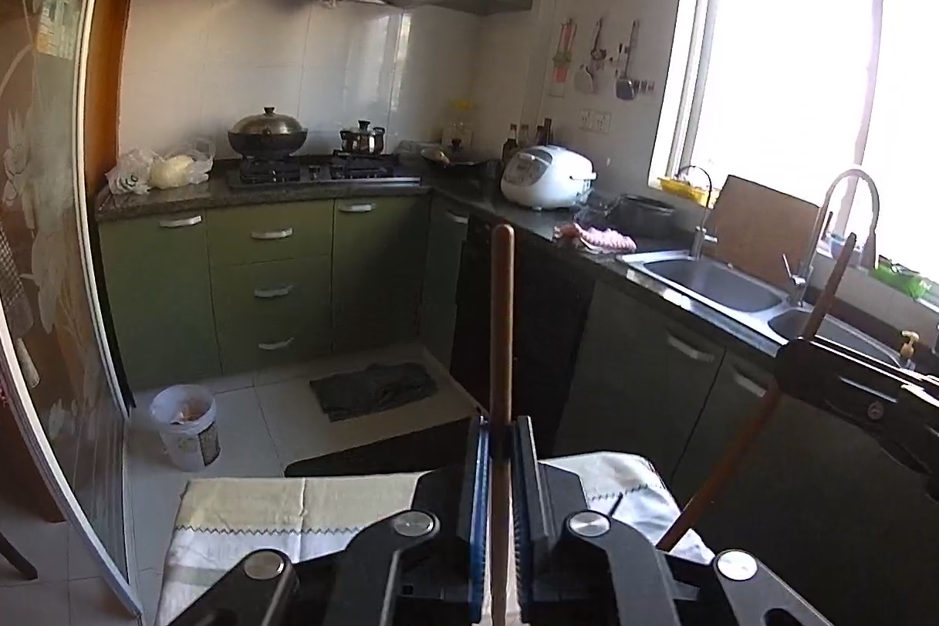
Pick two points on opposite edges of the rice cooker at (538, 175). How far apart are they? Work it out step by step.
Actual span ~ 31.5 cm
Opposite edges: (506, 165), (589, 191)
Apparent span = sqrt((589 - 506)**2 + (191 - 165)**2) = 87 px
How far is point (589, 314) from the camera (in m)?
1.24
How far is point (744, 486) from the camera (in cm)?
89.7
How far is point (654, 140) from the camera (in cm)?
161.4
